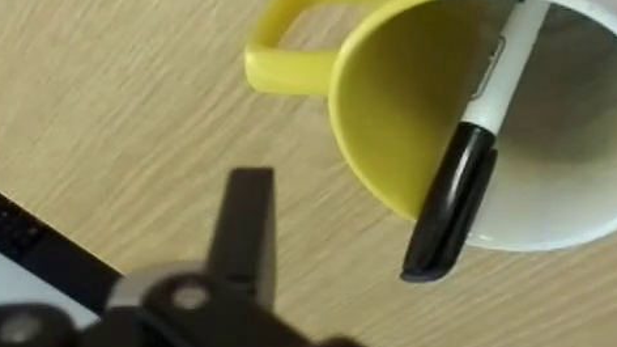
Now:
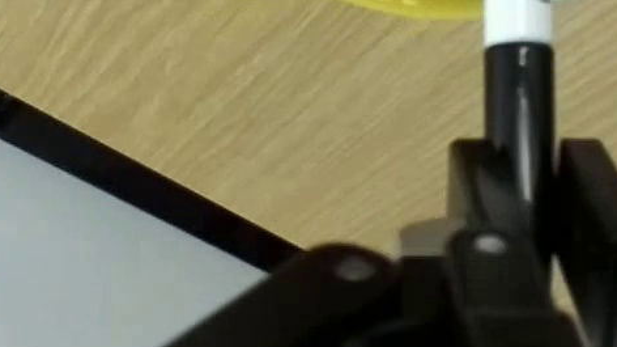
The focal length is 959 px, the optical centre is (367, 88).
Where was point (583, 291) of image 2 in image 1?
on the gripper
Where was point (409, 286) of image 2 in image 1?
on the gripper
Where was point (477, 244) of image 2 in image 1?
on the gripper
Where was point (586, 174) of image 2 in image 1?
on the gripper
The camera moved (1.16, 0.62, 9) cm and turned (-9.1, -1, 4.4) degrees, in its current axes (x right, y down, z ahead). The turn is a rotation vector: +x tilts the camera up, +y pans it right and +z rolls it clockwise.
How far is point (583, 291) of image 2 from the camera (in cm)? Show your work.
Same point in image 1: it moves with the camera, so can't triangulate
Estimated depth ≈ 14.7 cm
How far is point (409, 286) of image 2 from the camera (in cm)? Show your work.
Same point in image 1: it moves with the camera, so can't triangulate
Estimated depth ≈ 12.6 cm
